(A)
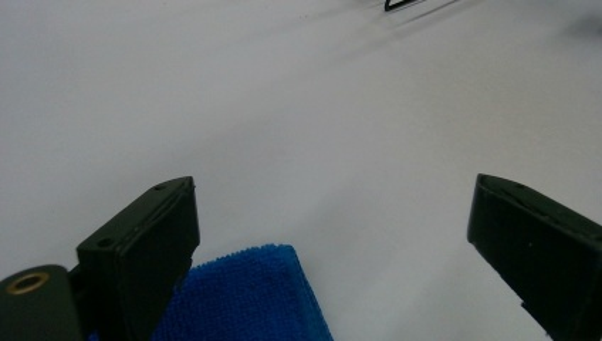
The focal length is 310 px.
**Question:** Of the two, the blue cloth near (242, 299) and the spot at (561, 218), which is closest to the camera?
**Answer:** The spot at (561, 218) is closer.

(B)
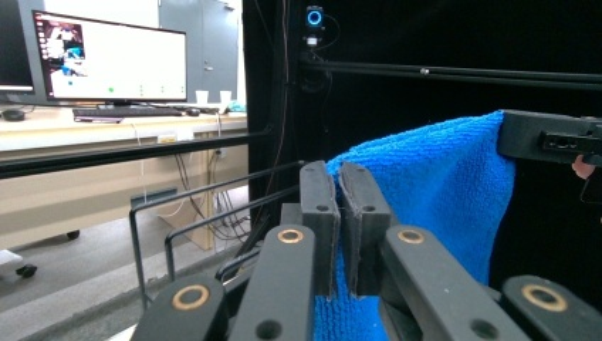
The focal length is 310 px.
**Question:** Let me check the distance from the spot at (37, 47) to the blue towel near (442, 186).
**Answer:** About 66.4 in.

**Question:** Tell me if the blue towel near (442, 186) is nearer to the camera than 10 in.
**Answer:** Yes.

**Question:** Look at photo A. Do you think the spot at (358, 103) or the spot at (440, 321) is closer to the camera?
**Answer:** The closer one is the spot at (440, 321).

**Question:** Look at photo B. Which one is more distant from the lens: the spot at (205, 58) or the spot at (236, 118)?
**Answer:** The spot at (205, 58) sits farther back.

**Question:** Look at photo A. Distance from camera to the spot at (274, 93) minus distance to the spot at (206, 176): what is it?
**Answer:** About 1.9 in further away.

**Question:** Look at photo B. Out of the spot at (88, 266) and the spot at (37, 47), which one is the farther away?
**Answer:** That's the spot at (88, 266).

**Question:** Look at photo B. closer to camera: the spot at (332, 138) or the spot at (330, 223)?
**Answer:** The spot at (330, 223) is the nearer one.

